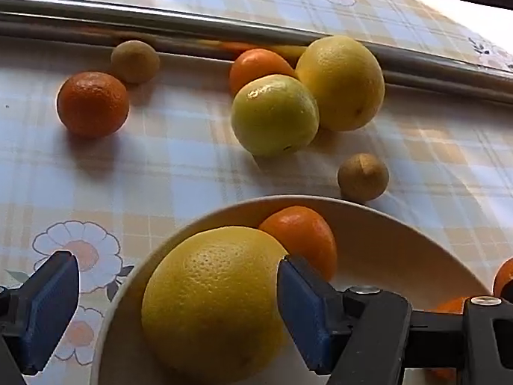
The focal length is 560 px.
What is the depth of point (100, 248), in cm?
24.8
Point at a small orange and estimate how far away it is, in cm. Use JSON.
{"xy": [302, 237], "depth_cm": 22.9}
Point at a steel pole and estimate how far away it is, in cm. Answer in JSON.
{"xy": [7, 5], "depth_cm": 33.2}
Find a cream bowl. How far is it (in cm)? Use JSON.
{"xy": [426, 248], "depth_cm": 25.2}
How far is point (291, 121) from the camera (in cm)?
29.2
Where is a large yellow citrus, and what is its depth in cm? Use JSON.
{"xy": [213, 304], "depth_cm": 17.9}
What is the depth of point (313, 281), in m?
0.117
